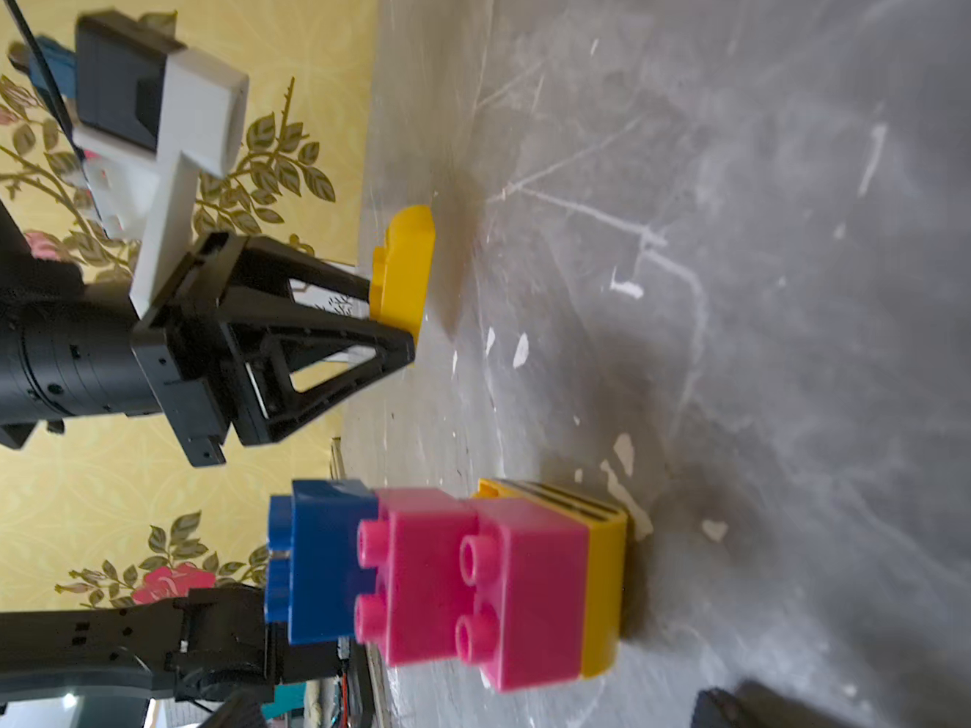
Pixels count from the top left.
If a cloth is pulled across the picture starting from the left edge, which gets covered first: the striped yellow brick at column 601, row 586 or the separate yellow lego brick at column 400, row 275? the separate yellow lego brick
Which way would a fan aimed from the separate yellow lego brick at column 400, row 275 at the striped yellow brick at column 601, row 586 push the air, right or left as seen by the camera? right
